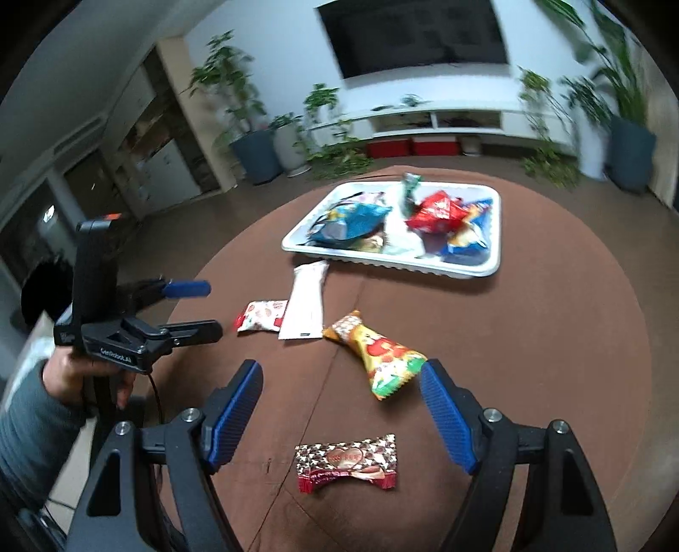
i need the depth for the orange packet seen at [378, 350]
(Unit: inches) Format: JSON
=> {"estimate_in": 7.1}
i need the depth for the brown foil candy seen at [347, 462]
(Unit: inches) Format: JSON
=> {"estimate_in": 6.0}
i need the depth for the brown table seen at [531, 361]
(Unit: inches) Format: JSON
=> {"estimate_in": 6.6}
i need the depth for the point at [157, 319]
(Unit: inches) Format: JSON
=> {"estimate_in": 57.5}
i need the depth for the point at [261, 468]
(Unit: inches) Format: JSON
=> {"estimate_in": 6.7}
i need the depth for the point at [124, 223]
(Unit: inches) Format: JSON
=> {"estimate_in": 144.4}
